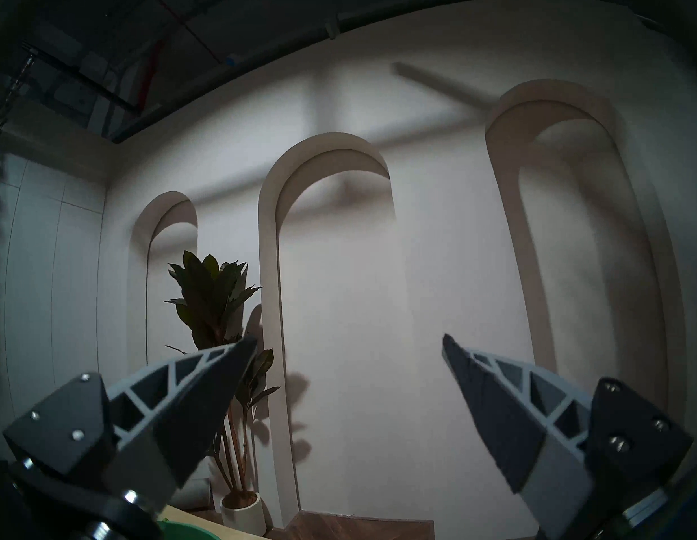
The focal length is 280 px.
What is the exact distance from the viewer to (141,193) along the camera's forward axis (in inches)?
80.50

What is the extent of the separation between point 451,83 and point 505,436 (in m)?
1.778

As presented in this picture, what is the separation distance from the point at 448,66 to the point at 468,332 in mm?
1451

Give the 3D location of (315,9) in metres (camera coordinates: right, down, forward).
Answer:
(-0.374, -2.927, 2.618)

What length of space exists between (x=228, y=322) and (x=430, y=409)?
1.170 m

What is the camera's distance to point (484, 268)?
1194mm

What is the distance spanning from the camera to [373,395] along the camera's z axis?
143.2 cm

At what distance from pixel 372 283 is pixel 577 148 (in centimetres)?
137.4

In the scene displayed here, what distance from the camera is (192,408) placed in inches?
2.80

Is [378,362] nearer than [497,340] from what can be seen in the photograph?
No

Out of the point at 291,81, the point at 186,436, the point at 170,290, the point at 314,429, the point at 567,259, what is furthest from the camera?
the point at 170,290

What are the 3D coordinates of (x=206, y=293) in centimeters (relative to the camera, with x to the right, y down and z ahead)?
(-70.2, 11.9, 131.9)

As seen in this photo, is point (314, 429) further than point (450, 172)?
Yes

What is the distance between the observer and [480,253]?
47.57 inches

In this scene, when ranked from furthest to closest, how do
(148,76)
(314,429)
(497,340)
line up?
(148,76) → (314,429) → (497,340)

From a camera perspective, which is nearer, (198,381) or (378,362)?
(198,381)

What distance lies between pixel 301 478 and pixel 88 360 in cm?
195.2

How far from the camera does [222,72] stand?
1918mm

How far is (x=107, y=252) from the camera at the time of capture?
2.082 m

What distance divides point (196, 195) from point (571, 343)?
2386mm

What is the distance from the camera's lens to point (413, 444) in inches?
51.89

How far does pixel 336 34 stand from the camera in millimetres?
1675

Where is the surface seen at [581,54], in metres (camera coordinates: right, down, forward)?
(1.350, -1.252, 1.172)
